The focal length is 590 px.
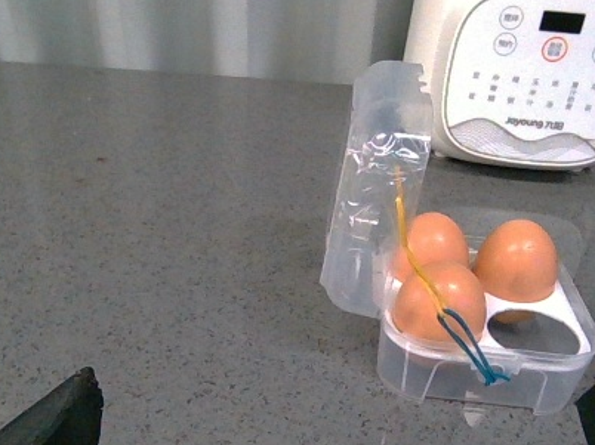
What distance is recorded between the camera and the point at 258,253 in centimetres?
39.9

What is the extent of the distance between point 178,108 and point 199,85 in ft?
0.321

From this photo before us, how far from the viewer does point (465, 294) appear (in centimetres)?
27.1

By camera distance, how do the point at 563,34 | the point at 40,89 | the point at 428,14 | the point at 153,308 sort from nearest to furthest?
the point at 153,308
the point at 563,34
the point at 428,14
the point at 40,89

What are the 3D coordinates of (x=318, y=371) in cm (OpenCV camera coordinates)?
(1.1, 7.7, 29.9)

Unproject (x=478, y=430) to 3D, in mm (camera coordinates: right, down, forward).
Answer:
(85, 98, 271)

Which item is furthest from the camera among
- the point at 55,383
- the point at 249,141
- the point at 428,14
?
the point at 249,141

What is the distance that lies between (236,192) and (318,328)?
0.181 m

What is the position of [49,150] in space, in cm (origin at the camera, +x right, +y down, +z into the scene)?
(-22.5, -6.5, 53.7)

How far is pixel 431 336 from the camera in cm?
27.1

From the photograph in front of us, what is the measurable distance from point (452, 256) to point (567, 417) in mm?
96

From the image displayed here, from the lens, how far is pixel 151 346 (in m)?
0.309

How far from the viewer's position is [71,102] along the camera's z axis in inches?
26.06

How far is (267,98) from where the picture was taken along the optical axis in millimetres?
717

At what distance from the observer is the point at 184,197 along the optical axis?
18.42 inches

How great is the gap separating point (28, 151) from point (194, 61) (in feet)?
1.017

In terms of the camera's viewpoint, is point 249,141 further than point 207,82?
No

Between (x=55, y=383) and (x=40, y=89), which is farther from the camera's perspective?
(x=40, y=89)

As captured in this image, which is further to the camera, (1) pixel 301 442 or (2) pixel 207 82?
(2) pixel 207 82

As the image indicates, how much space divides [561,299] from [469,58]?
24.8 cm

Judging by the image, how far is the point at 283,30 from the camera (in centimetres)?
76.2

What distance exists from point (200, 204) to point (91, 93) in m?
0.319

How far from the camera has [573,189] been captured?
1.725ft
